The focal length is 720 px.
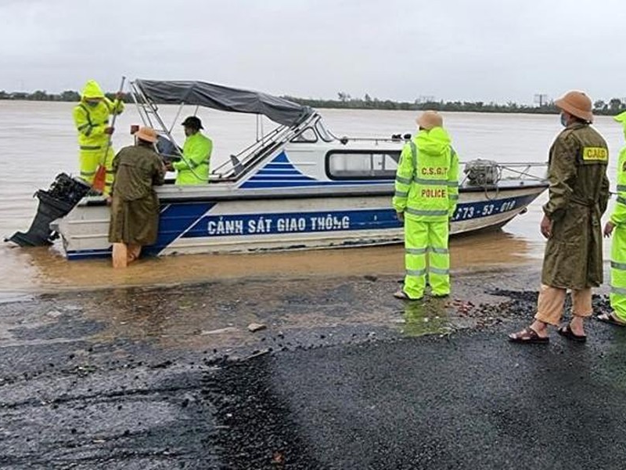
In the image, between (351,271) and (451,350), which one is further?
(351,271)

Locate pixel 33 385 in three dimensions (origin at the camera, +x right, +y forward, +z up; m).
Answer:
(-1.83, 4.79, -0.99)

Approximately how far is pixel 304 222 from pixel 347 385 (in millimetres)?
5917

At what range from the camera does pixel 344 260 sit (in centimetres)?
1043

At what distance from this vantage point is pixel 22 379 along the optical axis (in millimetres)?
4942

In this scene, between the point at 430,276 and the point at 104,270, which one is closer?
the point at 430,276

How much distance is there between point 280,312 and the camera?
6911 mm

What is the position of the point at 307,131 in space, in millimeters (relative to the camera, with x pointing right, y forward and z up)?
(-84, 10418, 1493)

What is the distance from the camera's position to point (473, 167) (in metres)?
11.7

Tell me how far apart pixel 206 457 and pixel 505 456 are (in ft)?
5.09

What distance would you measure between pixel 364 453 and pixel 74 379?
2.20 m

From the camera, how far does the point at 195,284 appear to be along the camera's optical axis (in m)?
8.59

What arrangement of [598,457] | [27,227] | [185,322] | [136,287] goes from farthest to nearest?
[27,227], [136,287], [185,322], [598,457]

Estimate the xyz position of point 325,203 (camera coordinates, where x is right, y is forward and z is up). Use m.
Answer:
(0.18, 10.48, 0.46)

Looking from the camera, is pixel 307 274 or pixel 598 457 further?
pixel 307 274

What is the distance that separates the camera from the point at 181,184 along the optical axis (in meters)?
10.0

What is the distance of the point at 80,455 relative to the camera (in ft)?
12.4

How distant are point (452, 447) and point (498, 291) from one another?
4.32 meters

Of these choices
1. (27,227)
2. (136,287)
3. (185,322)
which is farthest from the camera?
(27,227)

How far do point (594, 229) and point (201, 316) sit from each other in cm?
355

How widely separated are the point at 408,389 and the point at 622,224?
9.04 ft

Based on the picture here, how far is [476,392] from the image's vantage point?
4603mm

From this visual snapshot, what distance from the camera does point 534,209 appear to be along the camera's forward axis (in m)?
17.2
